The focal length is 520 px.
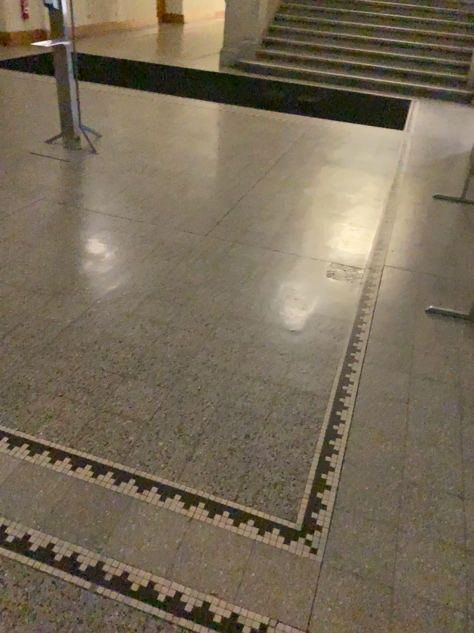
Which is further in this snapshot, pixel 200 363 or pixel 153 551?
pixel 200 363

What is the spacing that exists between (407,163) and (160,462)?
4127 mm

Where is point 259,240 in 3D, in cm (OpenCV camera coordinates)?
(15, -44, 329)

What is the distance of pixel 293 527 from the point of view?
5.20 ft

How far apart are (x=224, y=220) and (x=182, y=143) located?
178cm

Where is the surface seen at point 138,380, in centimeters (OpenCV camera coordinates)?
(-39, 29, 210)

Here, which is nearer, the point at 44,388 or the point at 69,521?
the point at 69,521

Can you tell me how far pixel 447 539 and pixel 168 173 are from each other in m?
3.39

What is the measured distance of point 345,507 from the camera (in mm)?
1665

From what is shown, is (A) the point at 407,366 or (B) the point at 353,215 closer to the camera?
(A) the point at 407,366

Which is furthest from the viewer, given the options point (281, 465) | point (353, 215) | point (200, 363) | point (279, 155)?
point (279, 155)

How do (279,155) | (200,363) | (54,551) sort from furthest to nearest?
1. (279,155)
2. (200,363)
3. (54,551)

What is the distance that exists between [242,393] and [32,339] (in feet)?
3.14

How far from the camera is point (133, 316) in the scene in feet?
8.15

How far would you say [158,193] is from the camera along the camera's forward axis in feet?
12.6

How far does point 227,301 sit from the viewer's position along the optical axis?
105 inches

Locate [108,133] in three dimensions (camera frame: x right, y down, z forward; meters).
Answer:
(-1.21, -1.67, 4.98)

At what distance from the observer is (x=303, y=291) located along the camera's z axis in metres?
2.80

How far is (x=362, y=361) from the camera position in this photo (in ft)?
7.65

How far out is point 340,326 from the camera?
2547 mm

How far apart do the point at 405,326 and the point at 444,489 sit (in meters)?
1.00

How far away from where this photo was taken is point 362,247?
3314mm

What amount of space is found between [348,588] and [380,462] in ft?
1.62
